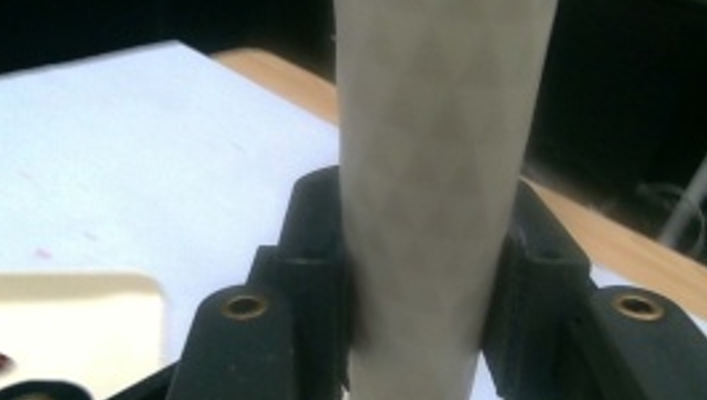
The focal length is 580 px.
How much distance separates the camera from pixel column 289, row 44 (millimeters)? Answer in JSON.
=> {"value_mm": 1473}
Checking: how far is the point seen at column 436, row 81 from my camera right now (millimeters)? Answer in JSON.
=> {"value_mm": 62}
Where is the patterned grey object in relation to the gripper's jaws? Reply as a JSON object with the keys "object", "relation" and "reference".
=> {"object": "patterned grey object", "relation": "between", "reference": "gripper jaws"}
pixel column 190, row 68 vs pixel column 257, row 180, which is further away
Answer in JSON.
=> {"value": "pixel column 190, row 68"}
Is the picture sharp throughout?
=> No, it is somewhat blurry, especially in the background.
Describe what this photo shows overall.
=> A dark gripper with two jaws is holding a greyish cylinder-like object with a faint triangle pattern. Behind it is a table with a wooden edge, mostly covered by a white sheet, with part of a cream-coloured item at the lower left. The area beyond the table is dark.
